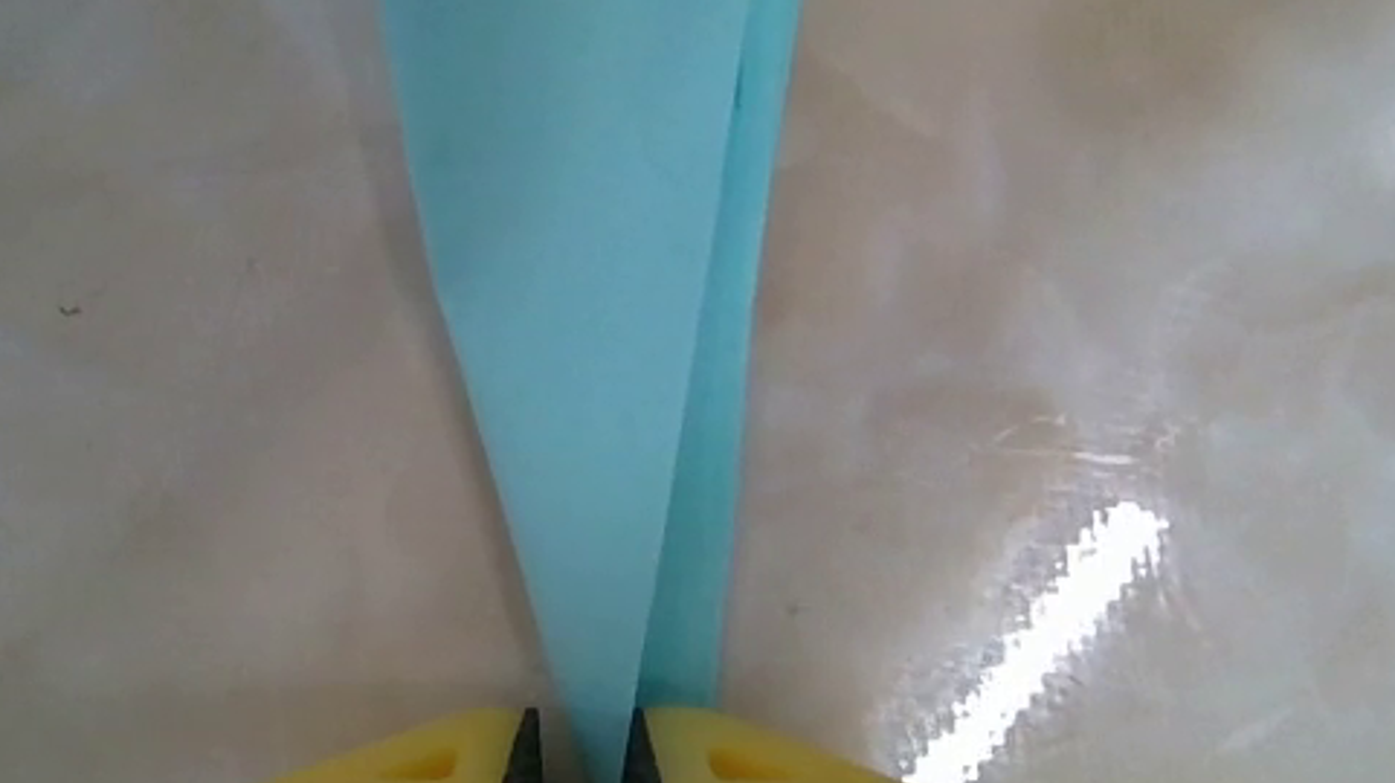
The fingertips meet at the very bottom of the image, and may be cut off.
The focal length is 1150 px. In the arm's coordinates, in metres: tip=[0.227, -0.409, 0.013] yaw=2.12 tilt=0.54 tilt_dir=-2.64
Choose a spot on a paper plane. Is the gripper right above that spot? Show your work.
Paper plane: at (564, 76)
Going straight down, the gripper lands at: (585, 760)
Offset right in the image ≈ -0.003 m
Offset up in the image ≈ 0.057 m
Image right, in the arm's axes = (cos(yaw), sin(yaw)) = (cos(2.12), sin(2.12)) = (-0.522, 0.853)
Image up, in the arm's axes = (-sin(yaw), cos(yaw)) = (-0.853, -0.522)
Move = offset right × image right + offset up × image up = -0.003 × (-0.522, 0.853) + 0.057 × (-0.853, -0.522) = (-0.047, -0.032) m
New position = tip + move = (0.227, -0.409) + (-0.047, -0.032) = (0.180, -0.441) m
Distance to move = √((-0.047)² + (-0.032)²) = 0.057 m
Lined up (within 0.02 m)? 0.057 ≥ 0.02, so no
